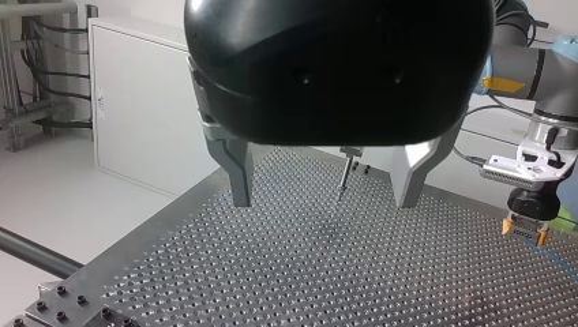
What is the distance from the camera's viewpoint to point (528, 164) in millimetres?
750

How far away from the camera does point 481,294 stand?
0.671m

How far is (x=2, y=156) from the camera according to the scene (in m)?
2.087

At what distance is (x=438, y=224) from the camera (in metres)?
0.847

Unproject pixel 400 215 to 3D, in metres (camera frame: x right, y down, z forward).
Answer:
(0.218, 0.081, 0.847)

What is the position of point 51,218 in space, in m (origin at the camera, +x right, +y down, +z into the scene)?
(-1.017, 0.178, 1.745)

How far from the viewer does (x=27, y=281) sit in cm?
153.7

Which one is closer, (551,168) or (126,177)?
(551,168)

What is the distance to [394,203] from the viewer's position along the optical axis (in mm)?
886

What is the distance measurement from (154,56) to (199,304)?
139.9 centimetres

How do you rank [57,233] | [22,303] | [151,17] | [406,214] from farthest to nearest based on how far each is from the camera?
[151,17] > [57,233] > [22,303] > [406,214]

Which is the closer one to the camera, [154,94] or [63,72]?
[154,94]

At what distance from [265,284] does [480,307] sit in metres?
0.338

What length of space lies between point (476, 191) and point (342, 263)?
3.175 ft

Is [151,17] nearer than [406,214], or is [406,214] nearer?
[406,214]

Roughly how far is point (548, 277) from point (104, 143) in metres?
1.875

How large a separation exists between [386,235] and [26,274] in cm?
144.7

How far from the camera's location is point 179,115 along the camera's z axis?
1778mm

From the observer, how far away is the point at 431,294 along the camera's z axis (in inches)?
25.50

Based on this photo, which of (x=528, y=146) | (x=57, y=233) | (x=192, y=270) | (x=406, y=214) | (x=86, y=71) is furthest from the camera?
(x=86, y=71)

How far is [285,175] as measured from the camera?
2.982ft

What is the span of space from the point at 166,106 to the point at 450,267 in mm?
1411

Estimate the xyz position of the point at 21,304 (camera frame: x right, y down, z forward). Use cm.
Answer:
(-95.1, 44.8, 144.6)
